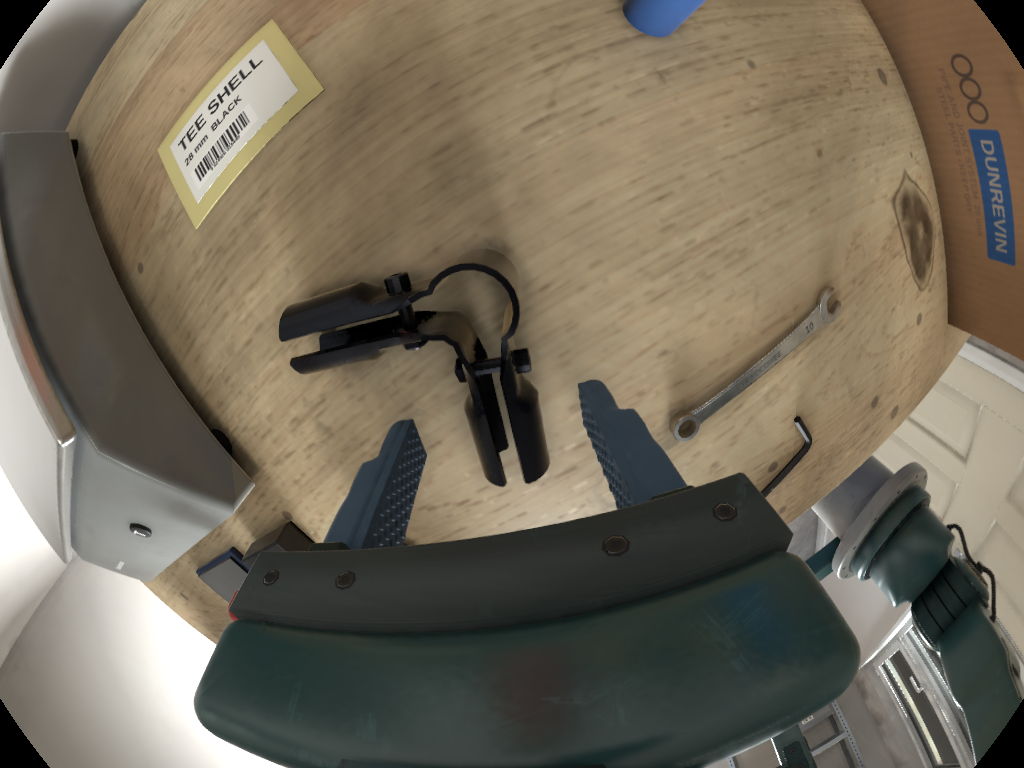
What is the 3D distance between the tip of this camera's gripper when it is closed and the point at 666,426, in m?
0.10

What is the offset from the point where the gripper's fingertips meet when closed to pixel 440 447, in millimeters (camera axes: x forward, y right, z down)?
(33, -32, 17)

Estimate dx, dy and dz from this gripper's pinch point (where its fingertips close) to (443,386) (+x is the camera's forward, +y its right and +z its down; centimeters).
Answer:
(1.9, -2.7, -1.5)

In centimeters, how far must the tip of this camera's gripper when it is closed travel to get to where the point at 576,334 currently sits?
5.3

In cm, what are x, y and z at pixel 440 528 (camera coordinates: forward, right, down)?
(20.8, -4.4, 8.9)

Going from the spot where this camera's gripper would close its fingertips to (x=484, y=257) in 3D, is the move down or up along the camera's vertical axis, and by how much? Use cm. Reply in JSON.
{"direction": "up", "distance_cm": 6.0}

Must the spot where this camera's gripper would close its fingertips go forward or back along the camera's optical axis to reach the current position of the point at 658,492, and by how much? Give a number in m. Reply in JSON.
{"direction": "back", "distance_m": 0.073}

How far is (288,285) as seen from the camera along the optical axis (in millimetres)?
147

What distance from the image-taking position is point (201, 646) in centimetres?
144.9

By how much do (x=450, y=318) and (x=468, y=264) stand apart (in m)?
0.04

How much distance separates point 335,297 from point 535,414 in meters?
0.09

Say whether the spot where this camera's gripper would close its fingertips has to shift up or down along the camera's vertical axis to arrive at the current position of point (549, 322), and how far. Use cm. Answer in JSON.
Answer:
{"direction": "up", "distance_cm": 4.3}

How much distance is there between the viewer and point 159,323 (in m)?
0.15

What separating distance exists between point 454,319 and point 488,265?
0.121 feet

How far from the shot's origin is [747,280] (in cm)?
15.3

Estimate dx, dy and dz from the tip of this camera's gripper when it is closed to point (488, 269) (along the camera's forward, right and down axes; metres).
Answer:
(-0.043, -0.002, -0.051)

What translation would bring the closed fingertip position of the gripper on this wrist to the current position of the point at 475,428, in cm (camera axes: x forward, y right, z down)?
(-0.5, -0.9, 0.3)

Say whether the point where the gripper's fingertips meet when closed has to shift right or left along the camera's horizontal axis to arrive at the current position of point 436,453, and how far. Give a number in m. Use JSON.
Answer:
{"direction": "left", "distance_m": 0.034}

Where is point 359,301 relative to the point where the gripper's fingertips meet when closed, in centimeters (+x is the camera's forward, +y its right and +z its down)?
(-2.9, -5.1, -4.6)

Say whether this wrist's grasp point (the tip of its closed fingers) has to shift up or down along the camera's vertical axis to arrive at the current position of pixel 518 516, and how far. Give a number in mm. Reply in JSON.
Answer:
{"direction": "down", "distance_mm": 63}
